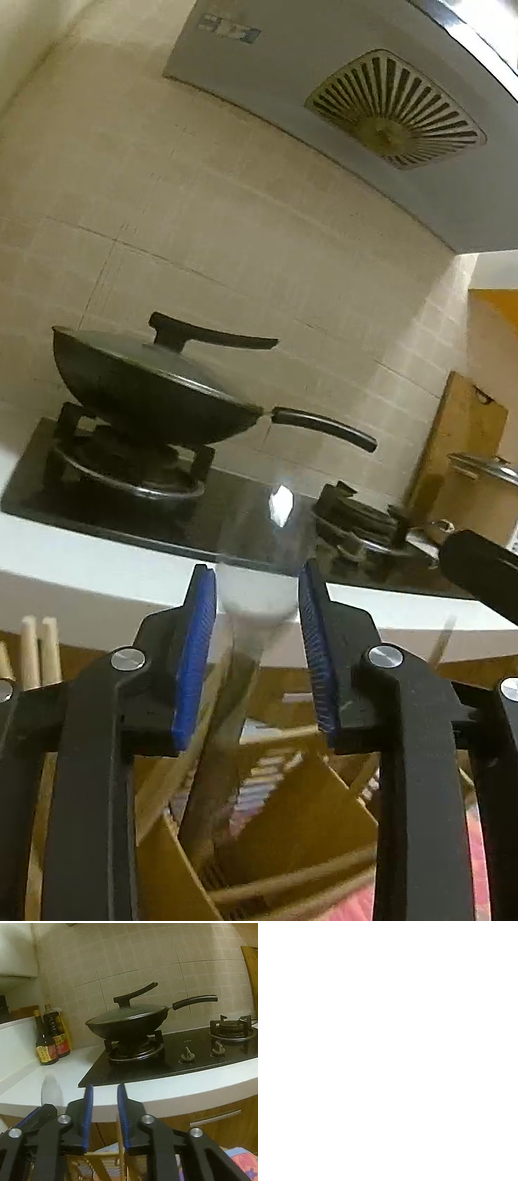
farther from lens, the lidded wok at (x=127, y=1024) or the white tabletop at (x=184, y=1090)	The lidded wok
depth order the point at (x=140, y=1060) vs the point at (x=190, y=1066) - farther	The point at (x=140, y=1060)
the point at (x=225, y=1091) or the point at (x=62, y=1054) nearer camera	The point at (x=225, y=1091)
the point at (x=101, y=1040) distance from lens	0.91 m
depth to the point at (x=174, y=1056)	0.49 m
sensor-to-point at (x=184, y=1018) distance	0.83 m
